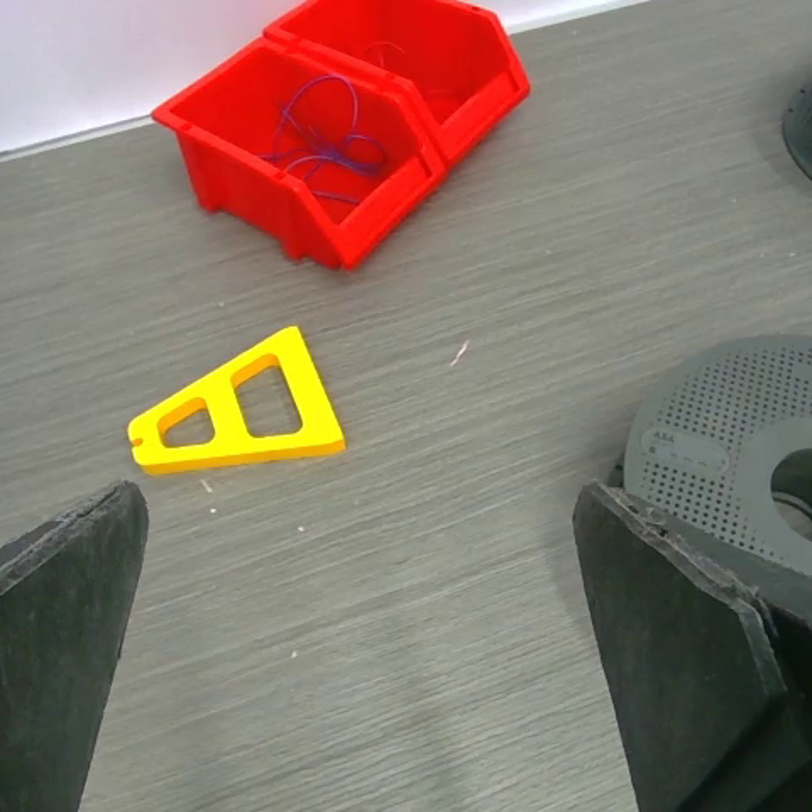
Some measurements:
If the grey spool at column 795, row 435 were picked up and set down at the yellow triangle, which way would it have moved across the image: left or right?
Answer:
left
If the camera-carrying gripper advances 0.09 meters, do the fingertips travel past the point even with the yellow triangle?
Answer:
No.
